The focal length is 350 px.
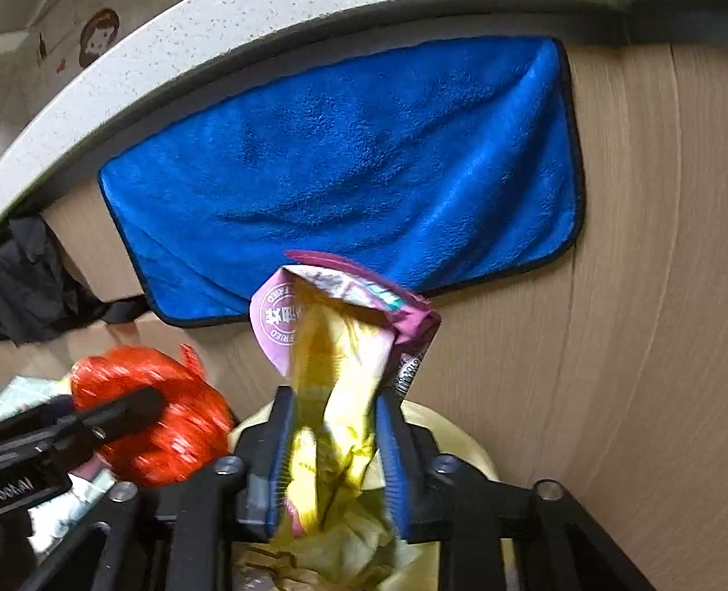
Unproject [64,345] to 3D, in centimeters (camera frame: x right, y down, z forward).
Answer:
(-43.9, 7.1, 37.8)

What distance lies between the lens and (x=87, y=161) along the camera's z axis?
23.0cm

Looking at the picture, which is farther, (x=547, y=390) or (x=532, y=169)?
(x=547, y=390)

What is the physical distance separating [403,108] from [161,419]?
21.5 centimetres

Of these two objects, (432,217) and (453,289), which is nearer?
(432,217)

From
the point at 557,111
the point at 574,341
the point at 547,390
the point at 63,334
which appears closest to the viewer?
the point at 557,111

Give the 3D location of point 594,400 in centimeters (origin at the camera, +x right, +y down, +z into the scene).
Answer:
(23.4, 10.2, 28.9)

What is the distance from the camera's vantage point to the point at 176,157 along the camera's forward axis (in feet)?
0.71

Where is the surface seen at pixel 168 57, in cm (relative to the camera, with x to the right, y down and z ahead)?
(-12.3, -15.8, 16.6)

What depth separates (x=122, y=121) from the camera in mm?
204

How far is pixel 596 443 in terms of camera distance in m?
0.29

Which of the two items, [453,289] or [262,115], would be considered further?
[453,289]

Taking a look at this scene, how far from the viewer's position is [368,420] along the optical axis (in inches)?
4.34

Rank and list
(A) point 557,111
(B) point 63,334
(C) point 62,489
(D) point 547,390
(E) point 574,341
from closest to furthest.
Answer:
(C) point 62,489 → (A) point 557,111 → (E) point 574,341 → (D) point 547,390 → (B) point 63,334

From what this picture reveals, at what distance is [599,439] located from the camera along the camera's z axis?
0.28 metres

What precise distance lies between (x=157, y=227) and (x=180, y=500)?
24.2 cm

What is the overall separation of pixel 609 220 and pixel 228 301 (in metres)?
0.31

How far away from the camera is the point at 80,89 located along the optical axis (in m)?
0.17

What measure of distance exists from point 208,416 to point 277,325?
81mm

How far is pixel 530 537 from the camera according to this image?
57 millimetres

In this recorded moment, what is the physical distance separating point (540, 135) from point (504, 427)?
0.28 metres

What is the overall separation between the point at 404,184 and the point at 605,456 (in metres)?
0.32

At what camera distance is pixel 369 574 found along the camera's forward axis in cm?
17.9
